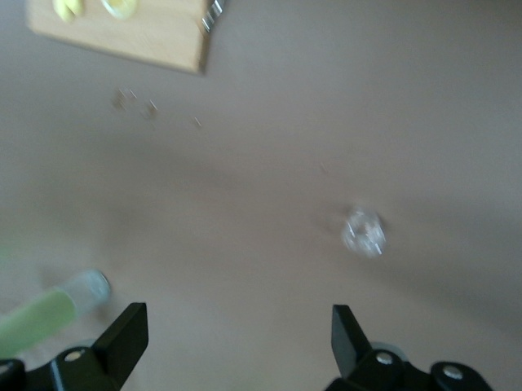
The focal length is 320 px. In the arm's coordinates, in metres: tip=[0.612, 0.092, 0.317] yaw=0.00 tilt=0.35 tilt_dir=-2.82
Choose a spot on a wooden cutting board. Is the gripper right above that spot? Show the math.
Wooden cutting board: at (165, 34)
Going straight down, the gripper lands at: (325, 191)
Offset right in the picture: about -0.238 m
Offset up in the picture: about 0.227 m
Picture right, in the arm's axes = (cos(yaw), sin(yaw)) = (cos(0.00), sin(0.00)) = (1.000, 0.000)
Picture up, in the arm's axes = (-sin(yaw), cos(yaw)) = (0.000, 1.000)
Move = offset right * picture right + offset up * picture up = -0.238 * (1.000, 0.000) + 0.227 * (0.000, 1.000) = (-0.238, 0.227) m
Target = tip + move = (0.612, 0.092) + (-0.238, 0.227) = (0.374, 0.319) m
Distance to move = sqrt((-0.238)^2 + 0.227^2) = 0.329 m
Lined up (within 0.02 m)? 0.329 >= 0.02, so no
